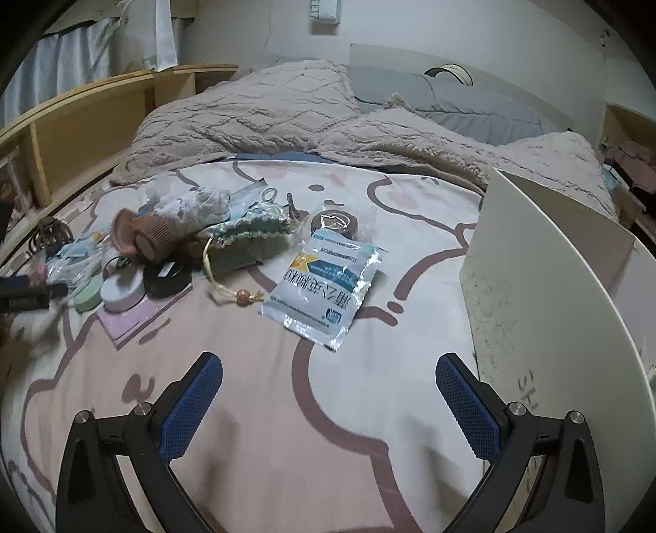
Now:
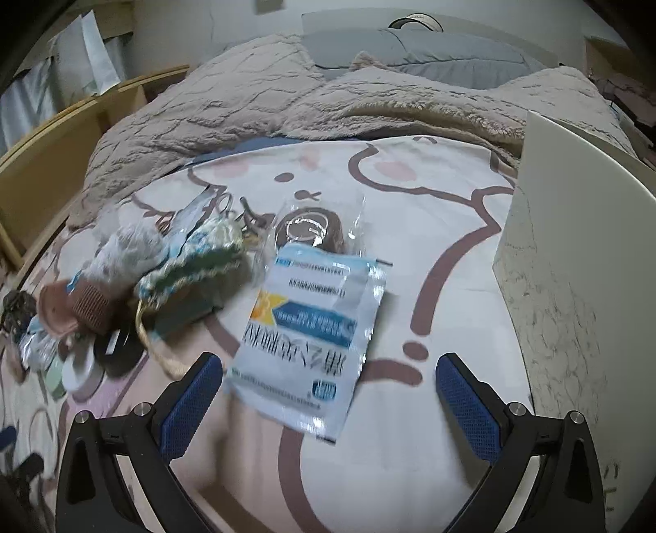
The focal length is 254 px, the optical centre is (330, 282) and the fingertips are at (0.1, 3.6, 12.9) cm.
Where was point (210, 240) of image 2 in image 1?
[269, 213]
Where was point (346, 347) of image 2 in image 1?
[351, 292]
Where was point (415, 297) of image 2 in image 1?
[399, 278]
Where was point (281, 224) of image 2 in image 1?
[315, 217]
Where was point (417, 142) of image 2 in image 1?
[423, 181]
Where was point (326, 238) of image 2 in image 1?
[346, 231]
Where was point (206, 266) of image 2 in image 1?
[262, 230]
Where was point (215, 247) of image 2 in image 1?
[273, 218]
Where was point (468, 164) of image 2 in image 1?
[460, 204]
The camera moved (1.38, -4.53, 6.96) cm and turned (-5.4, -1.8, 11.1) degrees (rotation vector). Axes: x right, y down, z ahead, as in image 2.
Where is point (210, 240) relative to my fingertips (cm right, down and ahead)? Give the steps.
Same point in image 1: (269, 213)
Lens distortion: too large to triangulate
Estimated depth: about 14.4 cm
Right of the camera: about -7.5 cm
Down from the camera: about -2.6 cm
From the fingertips = (right, down, depth) - fingertips = (-7.5, -2.6, 14.4) - (0.1, 3.6, 12.9) = (-7.6, -6.2, 1.5) cm
Would the fingertips close on that exact spot? no
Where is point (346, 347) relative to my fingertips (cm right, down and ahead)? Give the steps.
Same point in image 1: (351, 292)
Lens distortion: small
Without the rotation = (351, 292) rotated by (5.4, 1.8, -11.1) degrees = (358, 263)
Shift in y = 263 - 347 = -84 px
Pixels from centre = 263 - 282 = -19 px
Depth = (focal length * move down - pixels from centre * move ahead) / shift = (254 * (-4.53) - (-19) * 6.96) / (-84) = (-1150.62 - (-132.24)) / (-84) = -1018.38 / (-84) = 12.1 cm
Right of the camera = (x - centre x) * depth / focal length = (346 - 330) * 12.1 / 254 = 0.8 cm
Down from the camera = (y - centre y) * depth / focal length = (347 - 282) * 12.1 / 254 = 3.1 cm
From the fingertips = (right, down, depth) - fingertips = (0.8, 3.1, 12.1) - (0.1, 3.6, 12.9) = (0.7, -0.5, -0.8) cm
Would the fingertips close on that exact spot? yes
